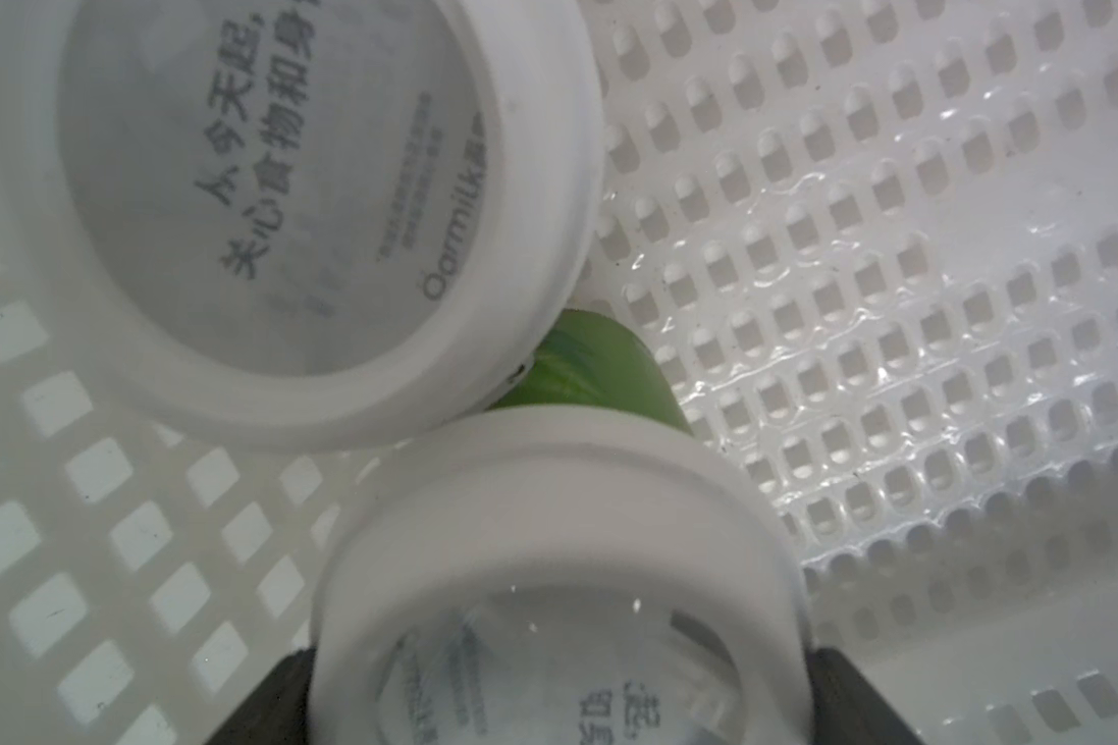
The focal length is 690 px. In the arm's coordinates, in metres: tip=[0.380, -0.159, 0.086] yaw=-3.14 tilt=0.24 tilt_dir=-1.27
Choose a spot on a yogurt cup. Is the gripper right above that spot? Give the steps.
Yogurt cup: at (560, 687)
Going straight down, the gripper lands at: (567, 682)
Offset right in the image ≈ -0.001 m
Offset up in the image ≈ 0.008 m
Image right, in the arm's axes = (cos(yaw), sin(yaw)) = (cos(-3.14), sin(-3.14)) = (-1.000, -0.002)
Image up, in the arm's axes = (-sin(yaw), cos(yaw)) = (0.002, -1.000)
Move = offset right * image right + offset up * image up = -0.001 * (-1.000, -0.002) + 0.008 * (0.002, -1.000) = (0.001, -0.008) m
New position = tip + move = (0.380, -0.159) + (0.001, -0.008) = (0.381, -0.167) m
Distance to move = sqrt(0.001^2 + (-0.008)^2) = 0.008 m
Lined up (within 0.02 m)? 0.008 < 0.02, so yes
